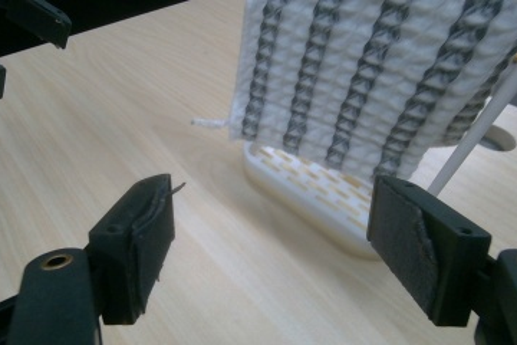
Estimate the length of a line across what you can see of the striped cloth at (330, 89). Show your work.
Actual size ≈ 15.1 cm
Opposite edges: (236, 89), (490, 89)
Size in the image = 490 - 236 = 254 px
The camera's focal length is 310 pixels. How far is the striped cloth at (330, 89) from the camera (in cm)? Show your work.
Depth = focal length × actual size / size in the image = 310 × 15.1 / 254 = 18.4 cm
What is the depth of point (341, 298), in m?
0.23
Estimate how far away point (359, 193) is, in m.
0.28
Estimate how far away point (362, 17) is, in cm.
16.1
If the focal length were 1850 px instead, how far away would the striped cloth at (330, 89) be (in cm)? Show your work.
Depth = focal length × actual size / size in the image = 1850 × 15.1 / 254 = 110.0 cm
